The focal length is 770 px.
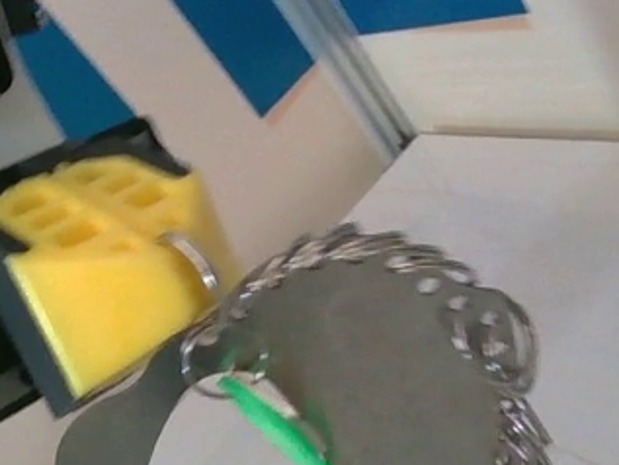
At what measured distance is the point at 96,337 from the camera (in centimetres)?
15.8

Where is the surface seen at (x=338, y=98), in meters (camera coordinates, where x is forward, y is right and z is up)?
(0.946, 0.034, 0.159)

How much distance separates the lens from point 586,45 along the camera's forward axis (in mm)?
682

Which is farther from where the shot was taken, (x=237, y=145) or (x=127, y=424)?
(x=237, y=145)

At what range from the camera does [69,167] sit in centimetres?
19.6

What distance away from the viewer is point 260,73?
884 mm

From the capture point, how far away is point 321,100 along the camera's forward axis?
0.935m

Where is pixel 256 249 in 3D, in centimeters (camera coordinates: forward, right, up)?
(90.9, -6.3, -2.0)

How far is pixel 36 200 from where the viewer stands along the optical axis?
0.183 m

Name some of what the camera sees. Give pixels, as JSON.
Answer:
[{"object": "green key", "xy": [295, 444]}]

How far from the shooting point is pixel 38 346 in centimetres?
17.0

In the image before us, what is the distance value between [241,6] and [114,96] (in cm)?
17.8

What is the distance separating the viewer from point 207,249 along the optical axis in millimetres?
163

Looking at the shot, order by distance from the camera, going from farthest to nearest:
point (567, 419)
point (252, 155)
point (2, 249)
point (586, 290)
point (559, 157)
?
1. point (252, 155)
2. point (559, 157)
3. point (586, 290)
4. point (567, 419)
5. point (2, 249)

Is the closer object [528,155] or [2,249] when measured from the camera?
[2,249]

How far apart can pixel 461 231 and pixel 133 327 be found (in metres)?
0.620

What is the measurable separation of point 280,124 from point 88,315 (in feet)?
2.507

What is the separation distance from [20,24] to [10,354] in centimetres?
9.1
